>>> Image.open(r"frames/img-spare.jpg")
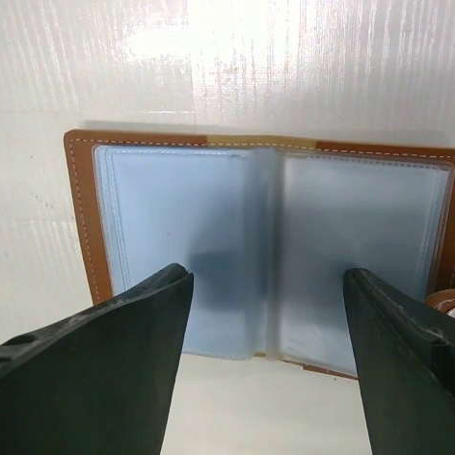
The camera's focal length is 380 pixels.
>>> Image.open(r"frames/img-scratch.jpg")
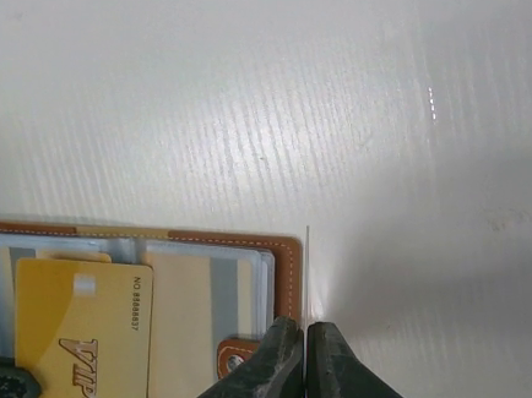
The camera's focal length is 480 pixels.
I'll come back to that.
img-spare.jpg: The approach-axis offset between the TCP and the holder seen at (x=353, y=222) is 1.3 centimeters.
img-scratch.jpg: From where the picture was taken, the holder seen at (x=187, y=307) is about 20.8 centimeters away.
